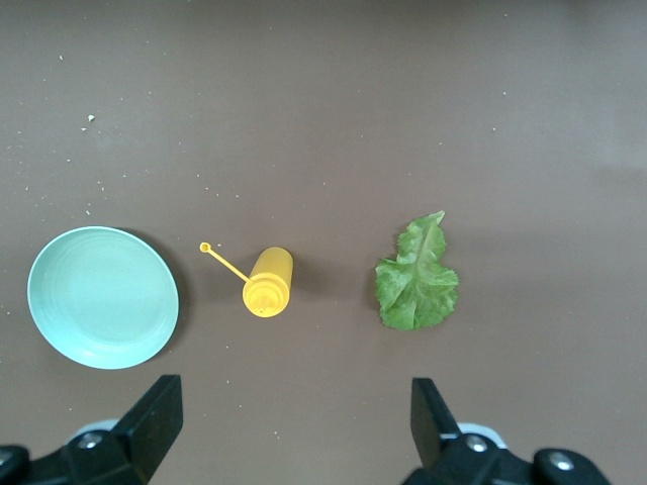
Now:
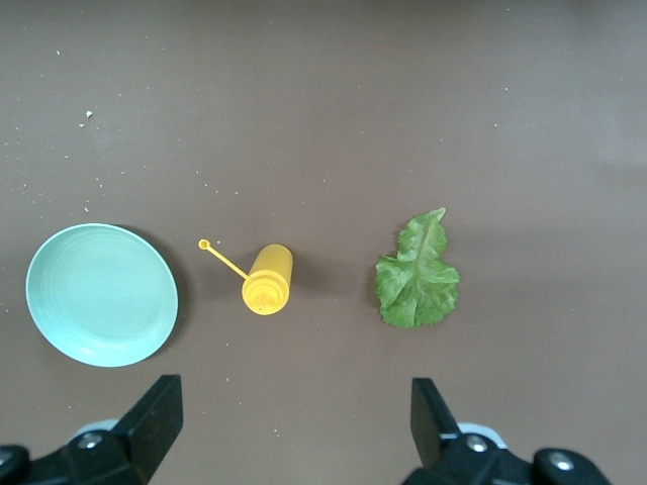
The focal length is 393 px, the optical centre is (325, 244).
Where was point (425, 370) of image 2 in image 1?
[424, 371]
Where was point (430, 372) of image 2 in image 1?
[430, 373]
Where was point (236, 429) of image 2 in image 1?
[236, 432]
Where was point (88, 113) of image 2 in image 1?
[90, 117]
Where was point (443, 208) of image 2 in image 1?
[442, 211]
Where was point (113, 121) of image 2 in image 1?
[115, 125]
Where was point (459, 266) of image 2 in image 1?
[458, 268]
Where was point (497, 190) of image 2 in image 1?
[496, 193]
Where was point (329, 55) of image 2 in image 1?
[328, 59]
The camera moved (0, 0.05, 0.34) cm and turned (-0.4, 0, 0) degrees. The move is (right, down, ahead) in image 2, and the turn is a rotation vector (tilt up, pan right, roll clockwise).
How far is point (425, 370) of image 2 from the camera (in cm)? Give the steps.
In image 1: (424, 371)
Lens distortion: small
Corrected for the turn = (424, 371) rotated by (0.4, 0, 0) degrees = (424, 368)
Shift in y = 368 − 370 = -2 px, too small to triangulate
Estimated depth ≈ 56.5 cm
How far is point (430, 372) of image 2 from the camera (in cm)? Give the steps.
In image 1: (430, 373)
Lens distortion: small
Corrected for the turn = (430, 373) rotated by (0.4, 0, 0) degrees = (430, 370)
Shift in y = 370 − 372 = -2 px, too small to triangulate
Estimated depth ≈ 56.6 cm
